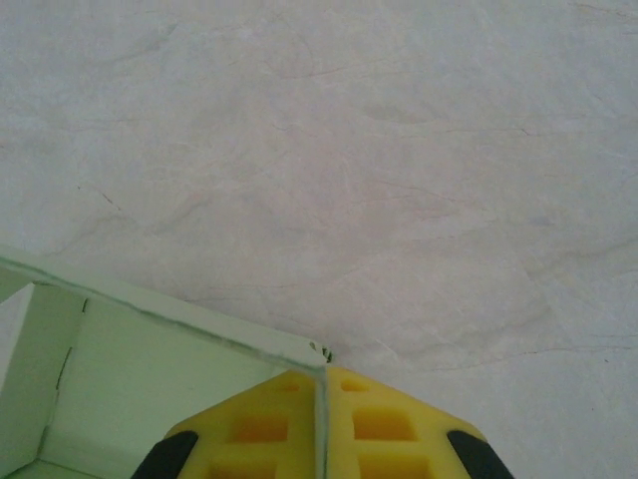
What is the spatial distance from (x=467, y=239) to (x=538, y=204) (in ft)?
0.167

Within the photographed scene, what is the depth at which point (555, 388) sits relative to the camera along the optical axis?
21.4 cm

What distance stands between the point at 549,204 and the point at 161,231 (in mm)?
243

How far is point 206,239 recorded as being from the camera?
24.6cm

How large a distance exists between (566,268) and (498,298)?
0.045 meters

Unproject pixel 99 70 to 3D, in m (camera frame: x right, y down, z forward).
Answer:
(-0.156, -0.124, 0.282)

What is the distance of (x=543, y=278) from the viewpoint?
229mm

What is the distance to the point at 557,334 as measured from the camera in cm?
22.1

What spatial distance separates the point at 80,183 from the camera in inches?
10.25

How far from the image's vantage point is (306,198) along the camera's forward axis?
0.818ft

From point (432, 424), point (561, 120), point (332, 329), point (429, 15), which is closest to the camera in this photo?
point (432, 424)

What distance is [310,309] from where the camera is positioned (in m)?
0.232

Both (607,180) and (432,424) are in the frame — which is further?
(607,180)

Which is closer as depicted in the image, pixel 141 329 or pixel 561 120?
pixel 141 329

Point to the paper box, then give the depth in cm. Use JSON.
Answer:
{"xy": [150, 373], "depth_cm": 22.4}

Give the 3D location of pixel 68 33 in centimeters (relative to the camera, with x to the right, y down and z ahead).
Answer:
(-18.5, -15.6, 29.1)

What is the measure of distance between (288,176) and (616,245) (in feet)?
0.667

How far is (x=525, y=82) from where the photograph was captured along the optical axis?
0.857ft
